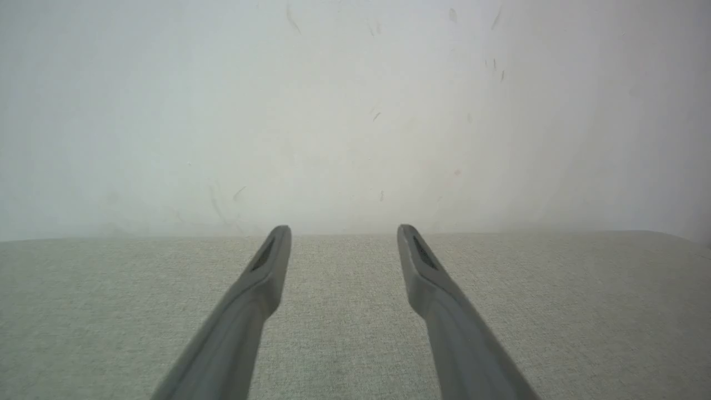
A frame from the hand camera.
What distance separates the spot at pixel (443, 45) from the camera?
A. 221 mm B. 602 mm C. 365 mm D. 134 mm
C
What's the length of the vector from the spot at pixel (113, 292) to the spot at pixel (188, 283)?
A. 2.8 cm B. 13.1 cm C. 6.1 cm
C
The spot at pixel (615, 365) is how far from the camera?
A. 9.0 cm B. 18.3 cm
B
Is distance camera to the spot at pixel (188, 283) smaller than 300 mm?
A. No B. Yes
B
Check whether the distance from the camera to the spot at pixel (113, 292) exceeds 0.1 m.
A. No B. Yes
B
